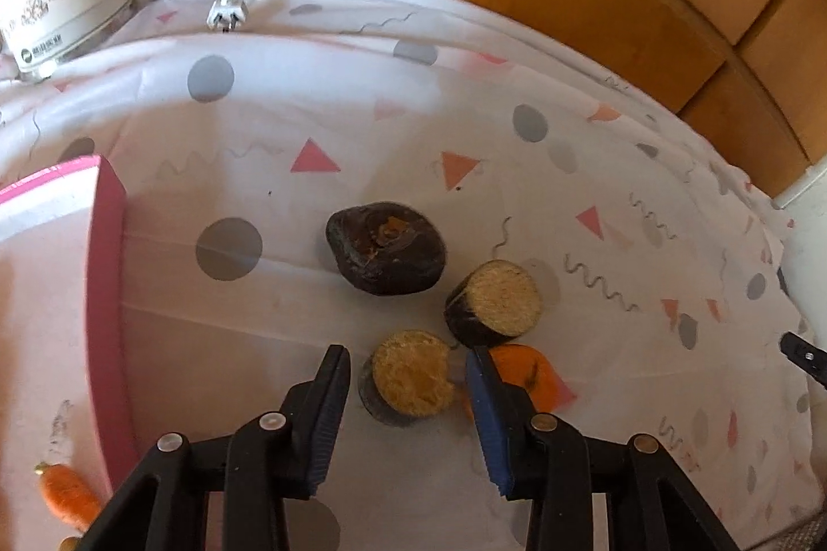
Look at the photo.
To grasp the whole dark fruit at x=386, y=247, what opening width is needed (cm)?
4.4 centimeters

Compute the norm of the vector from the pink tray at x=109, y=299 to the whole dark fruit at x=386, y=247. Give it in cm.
11.9 centimeters

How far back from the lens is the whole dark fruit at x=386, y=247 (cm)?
13.6 centimeters

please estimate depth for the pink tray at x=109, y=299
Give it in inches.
4.1 inches

